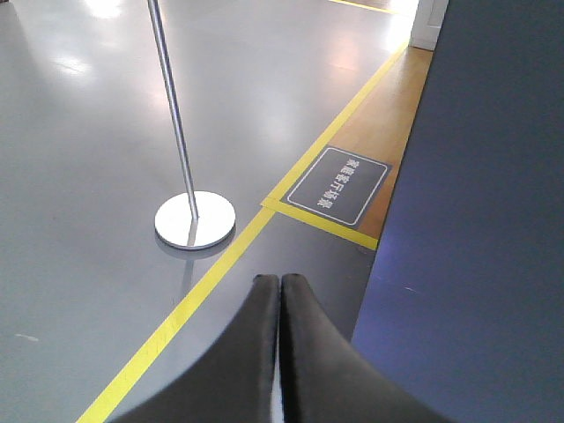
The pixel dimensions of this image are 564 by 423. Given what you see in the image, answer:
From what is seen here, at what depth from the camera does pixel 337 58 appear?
2576 millimetres

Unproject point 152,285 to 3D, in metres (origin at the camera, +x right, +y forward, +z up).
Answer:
(-0.381, 1.290, -0.258)

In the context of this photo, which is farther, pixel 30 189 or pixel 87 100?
pixel 87 100

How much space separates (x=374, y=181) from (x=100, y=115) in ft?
4.227

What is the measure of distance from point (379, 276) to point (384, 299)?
0.163 feet

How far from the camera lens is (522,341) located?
60.5cm

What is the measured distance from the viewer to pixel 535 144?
1.462ft

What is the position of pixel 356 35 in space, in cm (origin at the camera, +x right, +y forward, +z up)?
(49.5, 286.2, 107.4)

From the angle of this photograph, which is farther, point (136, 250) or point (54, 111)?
point (54, 111)

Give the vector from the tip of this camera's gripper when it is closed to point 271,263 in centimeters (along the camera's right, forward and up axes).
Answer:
(-3.0, 125.9, -17.7)

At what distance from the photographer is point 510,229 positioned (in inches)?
20.21

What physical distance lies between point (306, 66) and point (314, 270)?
4.927 ft

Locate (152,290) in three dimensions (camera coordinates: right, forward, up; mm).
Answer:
(-377, 1277, -270)

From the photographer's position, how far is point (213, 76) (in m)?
2.378

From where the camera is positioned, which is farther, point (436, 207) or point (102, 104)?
point (102, 104)

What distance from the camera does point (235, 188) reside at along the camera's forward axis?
1.658 meters

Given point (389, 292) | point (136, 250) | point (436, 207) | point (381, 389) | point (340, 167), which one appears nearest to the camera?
point (381, 389)

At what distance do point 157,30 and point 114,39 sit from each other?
1.938m

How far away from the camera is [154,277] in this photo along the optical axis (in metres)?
1.312

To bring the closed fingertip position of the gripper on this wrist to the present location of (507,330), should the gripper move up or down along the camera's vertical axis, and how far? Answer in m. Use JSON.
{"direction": "down", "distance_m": 0.152}

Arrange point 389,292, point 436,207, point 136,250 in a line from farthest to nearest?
point 136,250
point 389,292
point 436,207

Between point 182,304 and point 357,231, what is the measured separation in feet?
2.058

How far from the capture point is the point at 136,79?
230.7cm

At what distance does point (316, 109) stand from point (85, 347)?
4.784 feet

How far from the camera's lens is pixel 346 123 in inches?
79.77

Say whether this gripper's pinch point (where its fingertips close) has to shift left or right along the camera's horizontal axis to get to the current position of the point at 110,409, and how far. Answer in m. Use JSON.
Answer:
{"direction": "left", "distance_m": 0.392}

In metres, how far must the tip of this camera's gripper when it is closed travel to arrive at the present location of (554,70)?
0.405
